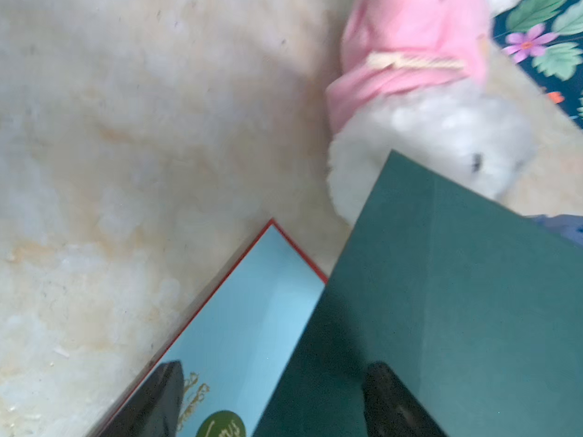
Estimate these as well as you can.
**Question:** If this image were projected onto a thin translucent screen, which side of the green envelope at (498, 308) would the light-blue envelope at (247, 321) seem to be on, right or left, to someone standing beside the projector?
**Answer:** left

**Question:** Scanning the image column by column from right to left, which do you reach first, the green envelope at (498, 308) or the light-blue envelope at (247, 321)?
**Answer:** the green envelope

**Question:** Someone ordered these by distance from the lens, farthest first: the light-blue envelope at (247, 321), then the green envelope at (498, 308). Is that wrong or correct?
**Answer:** correct

